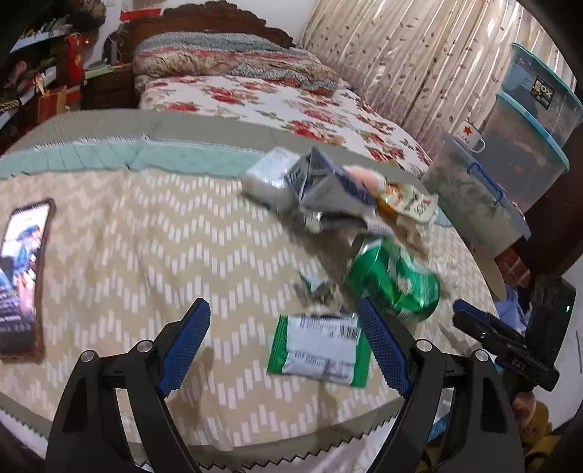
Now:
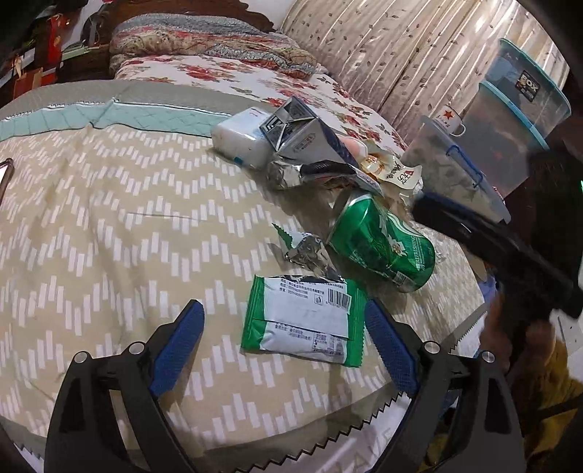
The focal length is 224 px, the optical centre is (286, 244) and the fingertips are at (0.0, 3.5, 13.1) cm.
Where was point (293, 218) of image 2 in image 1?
[315, 258]
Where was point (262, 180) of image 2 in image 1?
[288, 222]
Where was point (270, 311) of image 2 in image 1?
[291, 343]
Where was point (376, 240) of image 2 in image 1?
[384, 282]
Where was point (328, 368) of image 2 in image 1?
[336, 387]
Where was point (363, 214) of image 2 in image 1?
[374, 260]
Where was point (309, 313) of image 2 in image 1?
[322, 344]
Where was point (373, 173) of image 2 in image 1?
[391, 205]
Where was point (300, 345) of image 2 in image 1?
[314, 369]
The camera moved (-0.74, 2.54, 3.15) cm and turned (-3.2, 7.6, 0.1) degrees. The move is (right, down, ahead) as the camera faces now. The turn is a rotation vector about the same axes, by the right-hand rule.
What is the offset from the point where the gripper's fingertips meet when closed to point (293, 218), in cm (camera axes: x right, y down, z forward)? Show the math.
In image 1: (315, 258)
Lens distortion: small
Without the rotation = (315, 258) rotated by (3.2, -7.6, -0.1) degrees = (285, 245)
Disparity in y = 245 - 218 = 27 px
Pixels from centre = 245 - 244 = 1 px
Depth = (focal length · move down - pixels from centre · move ahead) / disparity = (224 · 2.54 - 1 · 3.15) / 27 = (568.96 - 3.15) / 27 = 565.81 / 27 = 21.0 cm
Right of the camera = (x - centre x) · depth / focal length = (293 - 286) · 21.0 / 224 = 0.7 cm
Down from the camera = (y - centre y) · depth / focal length = (218 - 244) · 21.0 / 224 = -2.4 cm
From the fingertips = (right, down, depth) - fingertips = (0.7, -2.4, 21.0) - (0.0, 3.5, 13.1) = (0.7, -5.9, 7.9) cm
Between the fingers? no
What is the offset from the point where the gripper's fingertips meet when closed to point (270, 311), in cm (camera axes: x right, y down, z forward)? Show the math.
In image 1: (291, 343)
Lens distortion: too large to triangulate
Depth by eye ≈ 12.6 cm
Right of the camera = (x - centre x) · depth / focal length = (270 - 286) · 12.6 / 224 = -0.9 cm
Down from the camera = (y - centre y) · depth / focal length = (311 - 244) · 12.6 / 224 = 3.8 cm
From the fingertips = (right, down, depth) - fingertips = (-0.9, 3.8, 12.6) - (0.0, 3.5, 13.1) = (-0.9, 0.3, -0.5) cm
Between the fingers? yes
